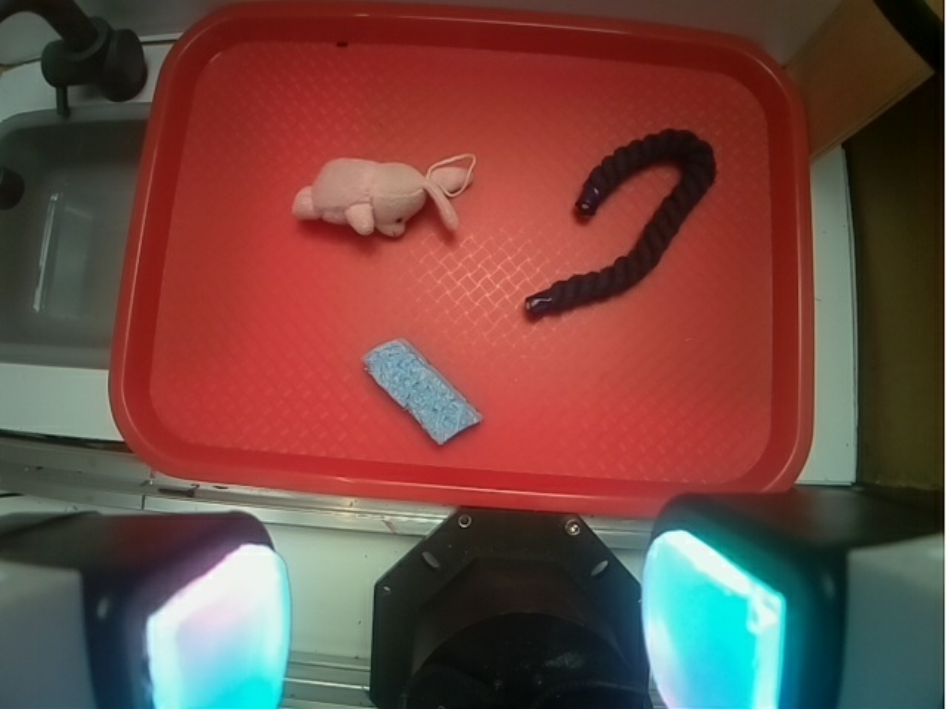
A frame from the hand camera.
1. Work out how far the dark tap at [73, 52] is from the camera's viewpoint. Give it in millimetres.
293 millimetres.
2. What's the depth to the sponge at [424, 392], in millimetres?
277 millimetres.
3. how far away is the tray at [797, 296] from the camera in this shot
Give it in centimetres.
27.8 centimetres.
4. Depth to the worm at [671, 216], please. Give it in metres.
0.290 metres.
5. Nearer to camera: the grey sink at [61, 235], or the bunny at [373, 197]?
The bunny.
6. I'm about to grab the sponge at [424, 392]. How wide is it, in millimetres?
28 millimetres.
